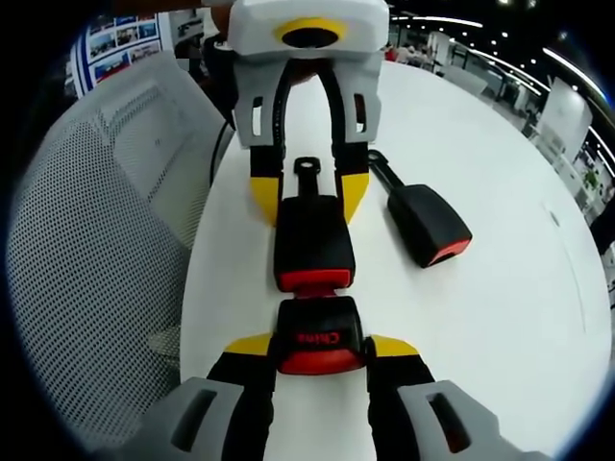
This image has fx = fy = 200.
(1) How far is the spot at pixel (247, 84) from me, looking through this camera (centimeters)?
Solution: 9.8 centimeters or so.
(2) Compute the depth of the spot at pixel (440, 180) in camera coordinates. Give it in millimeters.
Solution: 224 millimeters.
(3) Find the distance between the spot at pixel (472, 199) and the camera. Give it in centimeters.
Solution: Roughly 20.8 centimeters from the viewpoint.
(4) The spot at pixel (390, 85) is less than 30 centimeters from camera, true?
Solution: no
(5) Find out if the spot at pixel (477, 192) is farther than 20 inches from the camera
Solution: no
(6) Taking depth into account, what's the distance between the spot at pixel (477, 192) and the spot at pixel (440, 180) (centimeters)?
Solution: 6.7 centimeters
